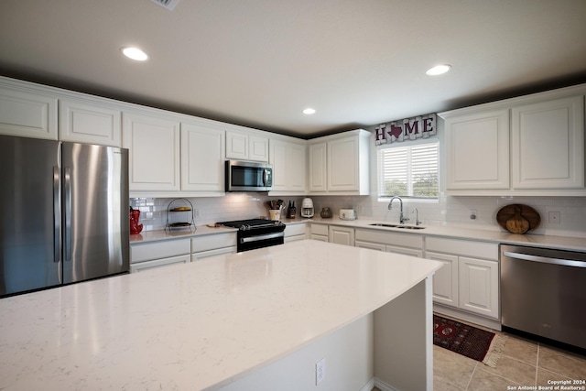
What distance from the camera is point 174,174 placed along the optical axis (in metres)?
2.97

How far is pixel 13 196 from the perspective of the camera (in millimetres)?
1835

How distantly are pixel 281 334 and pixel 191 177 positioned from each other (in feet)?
8.70

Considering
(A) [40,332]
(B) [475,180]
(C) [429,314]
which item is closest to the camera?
(A) [40,332]

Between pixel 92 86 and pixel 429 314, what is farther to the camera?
pixel 92 86

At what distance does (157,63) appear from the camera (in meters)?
2.05

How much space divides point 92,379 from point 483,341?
9.48ft

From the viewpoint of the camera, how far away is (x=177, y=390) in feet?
1.88

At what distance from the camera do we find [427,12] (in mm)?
1499

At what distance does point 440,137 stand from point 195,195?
3.10 m

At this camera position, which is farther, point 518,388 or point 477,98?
point 477,98

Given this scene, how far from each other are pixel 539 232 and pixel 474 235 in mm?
703

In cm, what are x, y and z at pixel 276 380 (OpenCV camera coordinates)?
(-8, 82, 119)

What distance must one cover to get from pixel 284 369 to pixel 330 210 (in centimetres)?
340

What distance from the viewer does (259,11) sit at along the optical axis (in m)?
1.49

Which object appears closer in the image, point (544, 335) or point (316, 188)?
point (544, 335)

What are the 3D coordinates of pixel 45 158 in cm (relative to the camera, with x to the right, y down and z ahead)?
(-182, -27, 197)

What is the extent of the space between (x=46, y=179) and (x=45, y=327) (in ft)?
5.24

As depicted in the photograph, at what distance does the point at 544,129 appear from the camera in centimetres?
243

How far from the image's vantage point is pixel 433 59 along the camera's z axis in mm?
2008

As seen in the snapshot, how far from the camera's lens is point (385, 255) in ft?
5.96

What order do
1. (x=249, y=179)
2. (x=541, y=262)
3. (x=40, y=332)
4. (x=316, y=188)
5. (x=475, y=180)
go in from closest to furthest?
(x=40, y=332) → (x=541, y=262) → (x=475, y=180) → (x=249, y=179) → (x=316, y=188)

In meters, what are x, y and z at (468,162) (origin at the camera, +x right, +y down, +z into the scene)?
(1.88, -0.35, 2.87)
